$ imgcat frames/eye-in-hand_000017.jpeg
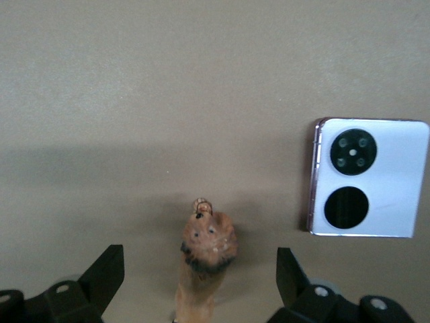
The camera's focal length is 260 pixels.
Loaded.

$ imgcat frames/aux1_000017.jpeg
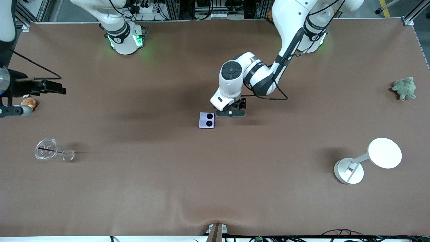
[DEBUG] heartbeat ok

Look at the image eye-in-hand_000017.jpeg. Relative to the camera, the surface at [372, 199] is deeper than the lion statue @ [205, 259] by six centimetres.
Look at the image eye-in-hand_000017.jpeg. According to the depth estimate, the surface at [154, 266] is twenty-one centimetres from the camera.
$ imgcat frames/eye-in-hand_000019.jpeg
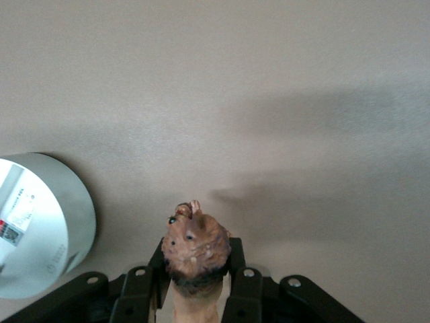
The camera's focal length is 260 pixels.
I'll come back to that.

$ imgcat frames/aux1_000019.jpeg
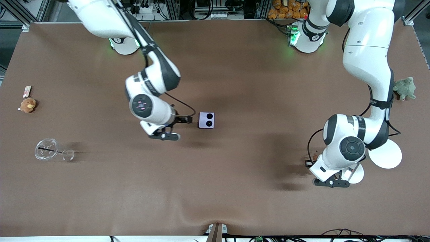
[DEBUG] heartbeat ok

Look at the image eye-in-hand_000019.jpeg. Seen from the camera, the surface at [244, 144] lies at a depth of twenty centimetres.
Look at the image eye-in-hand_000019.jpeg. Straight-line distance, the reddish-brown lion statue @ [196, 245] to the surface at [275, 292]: four centimetres.
